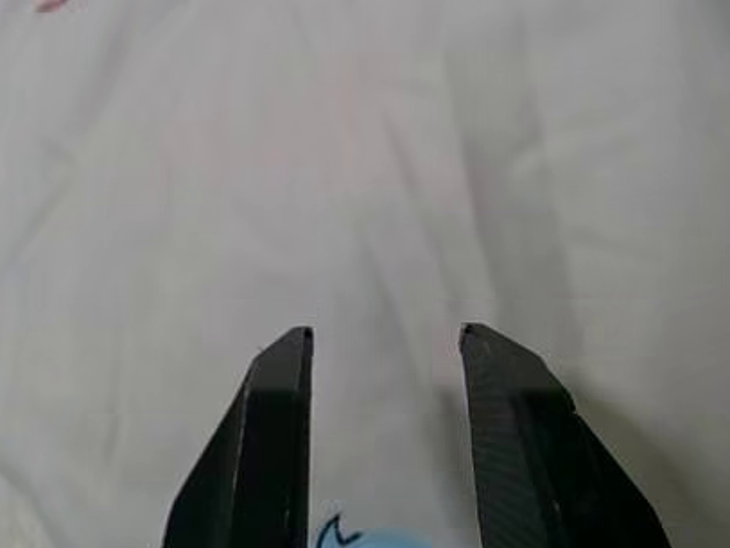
is the camera less than 3 in away from pixel column 569, row 228
Answer yes or no.
=> No.
Estimate, in the real 3D scene, the distance from pixel column 569, row 228 to pixel column 27, row 328. Answer in inches.
=> 5.4 in.
Guess how far pixel column 558, row 475 is from the lens. Answer in inches.
=> 3.1 in.
Given 10 in, is pixel column 27, row 328 nearer the camera than that? Answer yes or no.
=> Yes.
Please tell me the depth of pixel column 8, row 307 as seen from the camera. Answer in inches.
=> 7.6 in.
Depth to pixel column 316, row 251, please. Answer in inches.
=> 6.1 in.
Depth to pixel column 252, row 63, please. Answer in inches.
=> 7.2 in.
i need the depth for pixel column 164, row 273
Answer in inches.
=> 6.7 in.
